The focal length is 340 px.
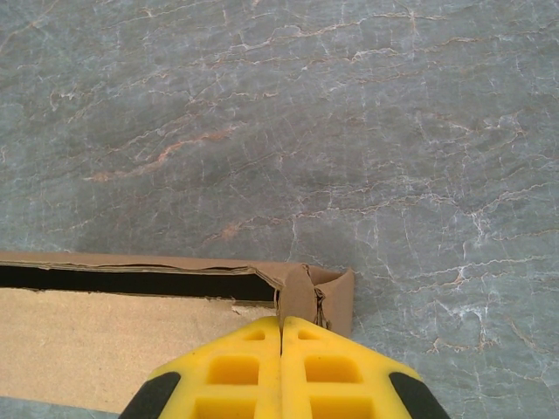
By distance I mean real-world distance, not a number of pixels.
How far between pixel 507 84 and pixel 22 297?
0.365 metres

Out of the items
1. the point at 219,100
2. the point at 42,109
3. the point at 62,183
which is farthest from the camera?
the point at 42,109

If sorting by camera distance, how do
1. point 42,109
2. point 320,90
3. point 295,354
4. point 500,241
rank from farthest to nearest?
point 42,109 > point 320,90 > point 500,241 > point 295,354

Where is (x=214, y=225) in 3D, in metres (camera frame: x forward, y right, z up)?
(0.321, -0.064, -0.018)

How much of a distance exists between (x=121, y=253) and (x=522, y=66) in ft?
1.320

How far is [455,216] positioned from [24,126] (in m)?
0.489

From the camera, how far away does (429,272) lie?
0.873ft

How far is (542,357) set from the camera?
0.236 meters

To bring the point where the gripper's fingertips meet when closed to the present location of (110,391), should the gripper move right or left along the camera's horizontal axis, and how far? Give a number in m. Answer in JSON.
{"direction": "left", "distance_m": 0.073}

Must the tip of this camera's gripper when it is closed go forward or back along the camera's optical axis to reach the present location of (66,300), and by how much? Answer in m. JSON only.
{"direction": "forward", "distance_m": 0.054}

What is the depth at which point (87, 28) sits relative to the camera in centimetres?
43.0

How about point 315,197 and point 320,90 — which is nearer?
point 315,197

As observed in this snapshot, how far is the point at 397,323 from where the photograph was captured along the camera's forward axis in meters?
0.263

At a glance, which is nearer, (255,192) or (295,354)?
(295,354)

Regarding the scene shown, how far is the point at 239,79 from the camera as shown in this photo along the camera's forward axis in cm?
35.3

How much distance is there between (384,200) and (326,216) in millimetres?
51

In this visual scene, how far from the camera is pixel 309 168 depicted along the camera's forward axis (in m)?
0.311

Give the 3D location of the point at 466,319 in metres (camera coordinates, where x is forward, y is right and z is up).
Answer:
(0.252, 0.137, -0.084)

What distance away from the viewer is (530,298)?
0.246 metres

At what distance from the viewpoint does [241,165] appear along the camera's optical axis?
329 millimetres

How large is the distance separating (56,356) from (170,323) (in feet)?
0.207

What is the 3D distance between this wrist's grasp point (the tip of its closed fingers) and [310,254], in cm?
20.0

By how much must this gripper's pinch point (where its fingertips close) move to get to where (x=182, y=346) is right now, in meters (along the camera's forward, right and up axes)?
(0.037, -0.039, -0.019)

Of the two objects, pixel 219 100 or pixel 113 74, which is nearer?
pixel 219 100

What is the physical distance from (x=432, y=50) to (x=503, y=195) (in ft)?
0.479

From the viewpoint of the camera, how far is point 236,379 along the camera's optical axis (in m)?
0.073

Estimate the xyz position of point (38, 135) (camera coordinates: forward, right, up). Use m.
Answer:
(0.406, -0.293, 0.085)
